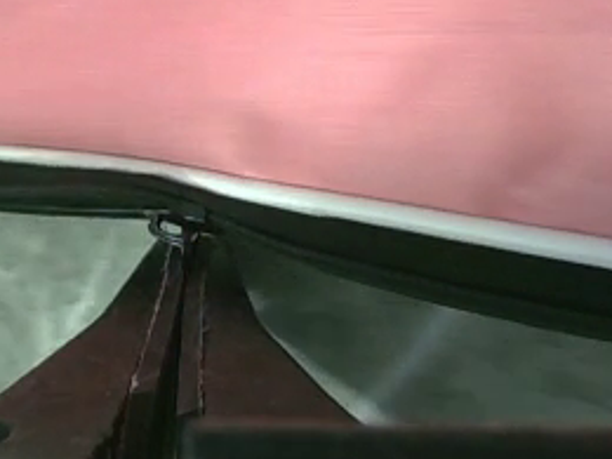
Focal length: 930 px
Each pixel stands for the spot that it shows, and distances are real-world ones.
[INFO] point-to-point distance the spot at (382, 290)–the spot at (231, 38): 0.038 m.
[INFO] d(the spot at (394, 406), the spot at (377, 293)): 0.019 m.
[INFO] closer to viewer the spot at (41, 257) vs the spot at (377, 293): The spot at (377, 293).
[INFO] the spot at (347, 60) camera range: 0.111 m.
[INFO] distance from camera to the spot at (394, 406): 0.145 m.
[INFO] the spot at (469, 358) camera depth: 0.133 m.
[INFO] the spot at (382, 290) depth estimate: 0.124 m.
[INFO] the spot at (41, 257) distance from the spot at (347, 60): 0.092 m.
